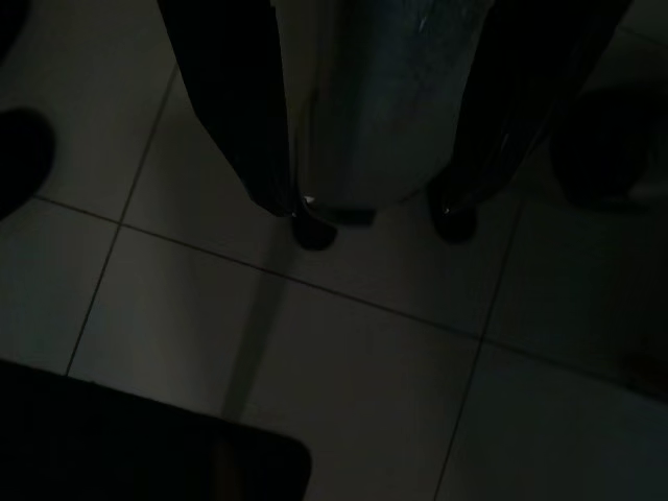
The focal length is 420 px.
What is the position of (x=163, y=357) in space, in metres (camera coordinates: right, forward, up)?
(-0.243, 0.585, -0.141)

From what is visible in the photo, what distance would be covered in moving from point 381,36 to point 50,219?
1.990 feet

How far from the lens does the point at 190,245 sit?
0.585 metres

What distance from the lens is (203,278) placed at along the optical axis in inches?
23.19

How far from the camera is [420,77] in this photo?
0.399ft

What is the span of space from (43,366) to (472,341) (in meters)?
0.621

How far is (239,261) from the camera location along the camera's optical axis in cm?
59.5

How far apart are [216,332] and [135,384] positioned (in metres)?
0.133

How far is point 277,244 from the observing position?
60.7cm

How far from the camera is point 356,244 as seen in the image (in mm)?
623

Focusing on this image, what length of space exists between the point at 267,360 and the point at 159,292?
0.182m

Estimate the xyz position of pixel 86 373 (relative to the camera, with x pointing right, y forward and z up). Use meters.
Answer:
(-0.345, 0.570, -0.160)

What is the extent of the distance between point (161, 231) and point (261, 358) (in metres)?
0.231

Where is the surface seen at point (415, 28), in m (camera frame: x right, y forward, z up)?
(0.021, 0.105, 0.059)

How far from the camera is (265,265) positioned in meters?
0.603

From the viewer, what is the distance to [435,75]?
12.1cm

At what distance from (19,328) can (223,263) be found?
11.41 inches

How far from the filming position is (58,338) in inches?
22.36
